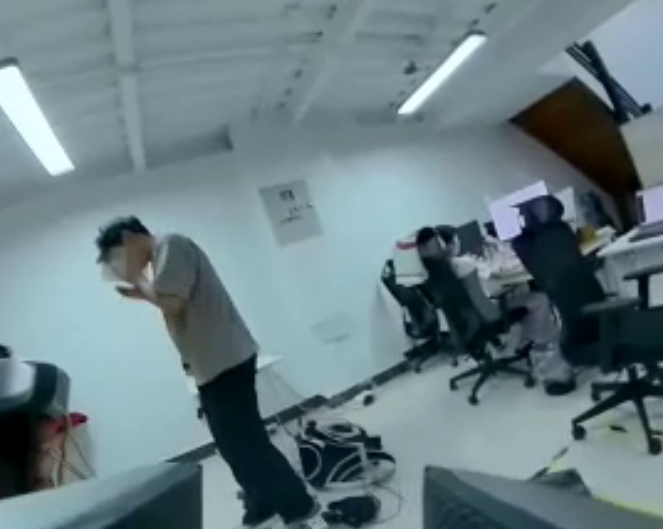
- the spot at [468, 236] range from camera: 3.58m
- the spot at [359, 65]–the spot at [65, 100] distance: 2.54m
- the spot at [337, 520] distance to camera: 1.52m
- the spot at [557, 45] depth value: 3.27m
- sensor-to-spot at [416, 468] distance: 1.84m
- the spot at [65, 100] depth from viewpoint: 2.16m
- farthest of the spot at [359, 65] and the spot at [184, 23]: the spot at [359, 65]
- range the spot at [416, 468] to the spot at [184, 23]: 3.00m
